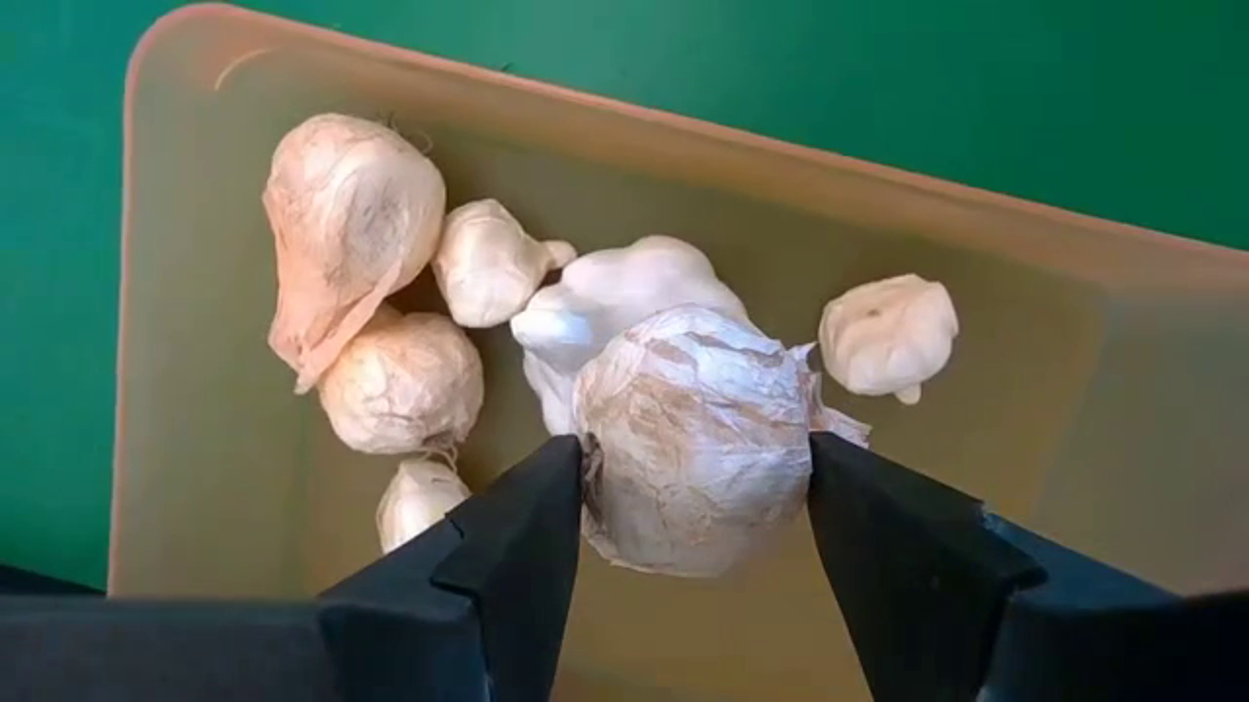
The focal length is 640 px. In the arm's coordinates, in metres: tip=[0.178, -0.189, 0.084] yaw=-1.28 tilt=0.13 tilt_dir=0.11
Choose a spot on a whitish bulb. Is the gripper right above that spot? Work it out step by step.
Whitish bulb: at (695, 459)
Where the gripper would land: (688, 467)
Error right in the picture ≈ 0.000 m
Error up in the picture ≈ 0.005 m
Picture right, in the arm's axes = (cos(yaw), sin(yaw)) = (cos(-1.28), sin(-1.28)) = (0.287, -0.958)
Picture up, in the arm's axes = (-sin(yaw), cos(yaw)) = (0.958, 0.287)
Move = error right · picture right + error up · picture up = 0.000 · (0.287, -0.958) + 0.005 · (0.958, 0.287) = (0.005, 0.001) m
Target = tip + move = (0.178, -0.189) + (0.005, 0.001) = (0.183, -0.188) m
Length of the move = √(0.005² + 0.001²) = 0.005 m
Lined up (within 0.02 m)? 0.005 < 0.02, so yes
